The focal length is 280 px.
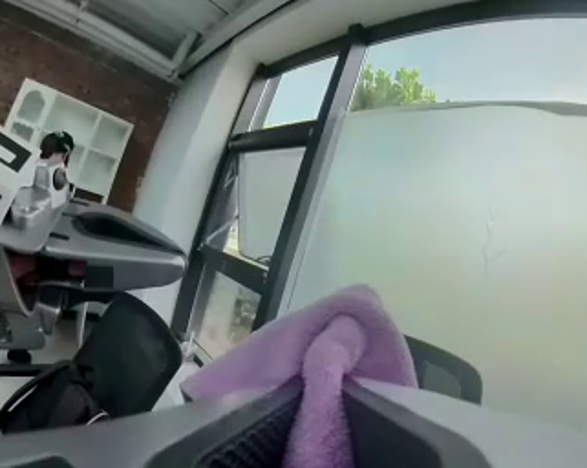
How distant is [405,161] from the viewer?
107.5 cm

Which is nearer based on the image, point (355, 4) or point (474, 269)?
point (474, 269)

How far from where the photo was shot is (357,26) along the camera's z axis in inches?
53.92

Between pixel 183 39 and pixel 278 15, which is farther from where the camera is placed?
pixel 183 39

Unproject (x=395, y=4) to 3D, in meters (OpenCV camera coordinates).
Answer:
(0.500, -1.198, 1.132)

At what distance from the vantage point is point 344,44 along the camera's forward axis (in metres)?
1.41

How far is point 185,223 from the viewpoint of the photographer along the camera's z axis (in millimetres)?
1976

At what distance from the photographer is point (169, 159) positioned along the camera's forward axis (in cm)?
215.1

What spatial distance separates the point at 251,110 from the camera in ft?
6.94

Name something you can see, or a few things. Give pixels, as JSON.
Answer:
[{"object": "cloth", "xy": [322, 415]}]

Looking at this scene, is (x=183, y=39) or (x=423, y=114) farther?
(x=183, y=39)

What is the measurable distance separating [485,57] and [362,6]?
0.72 m

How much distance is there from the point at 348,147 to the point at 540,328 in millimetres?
1103

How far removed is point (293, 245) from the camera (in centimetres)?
131.0

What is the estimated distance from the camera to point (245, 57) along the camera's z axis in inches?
78.82

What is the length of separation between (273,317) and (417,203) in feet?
2.73

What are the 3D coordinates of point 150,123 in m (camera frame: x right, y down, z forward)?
(-1.505, -1.155, 2.661)

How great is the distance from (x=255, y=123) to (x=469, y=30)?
158.8 cm
